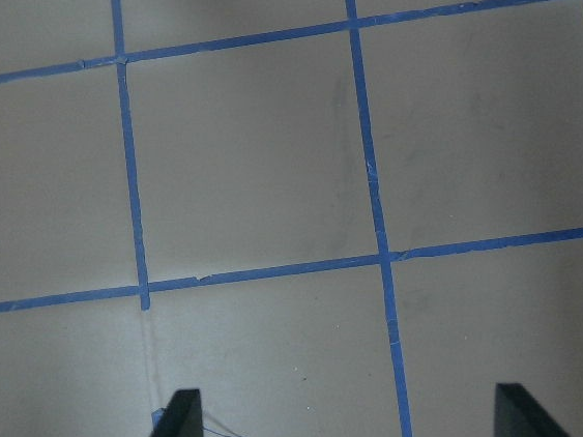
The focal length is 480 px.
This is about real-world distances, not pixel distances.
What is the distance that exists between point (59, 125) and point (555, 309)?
53.4 cm

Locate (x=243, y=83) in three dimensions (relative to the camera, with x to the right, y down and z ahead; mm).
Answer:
(-48, -138, 496)

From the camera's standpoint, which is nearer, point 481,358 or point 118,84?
point 481,358

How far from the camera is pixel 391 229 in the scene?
47.6cm

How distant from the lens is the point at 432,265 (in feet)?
1.55

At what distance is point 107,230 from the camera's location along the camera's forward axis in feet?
1.65

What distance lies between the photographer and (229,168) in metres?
0.49

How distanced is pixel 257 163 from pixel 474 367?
29.5cm

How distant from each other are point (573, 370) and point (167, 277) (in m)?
0.41

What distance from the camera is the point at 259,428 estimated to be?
0.48 metres

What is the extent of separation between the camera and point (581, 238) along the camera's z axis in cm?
46.0

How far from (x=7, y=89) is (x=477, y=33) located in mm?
489

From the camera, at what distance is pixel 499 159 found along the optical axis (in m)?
0.47

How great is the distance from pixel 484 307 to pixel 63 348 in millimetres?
426

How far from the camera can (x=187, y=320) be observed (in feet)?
1.61

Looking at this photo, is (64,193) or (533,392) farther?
(64,193)

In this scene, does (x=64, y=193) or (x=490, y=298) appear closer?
(x=490, y=298)

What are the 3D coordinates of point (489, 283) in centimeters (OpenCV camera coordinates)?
(19.4, 6.4, 46.6)

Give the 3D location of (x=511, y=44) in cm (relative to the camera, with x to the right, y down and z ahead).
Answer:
(21.9, -17.4, 47.4)

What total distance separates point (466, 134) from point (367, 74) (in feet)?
0.38

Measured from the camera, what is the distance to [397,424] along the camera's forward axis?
1.535ft
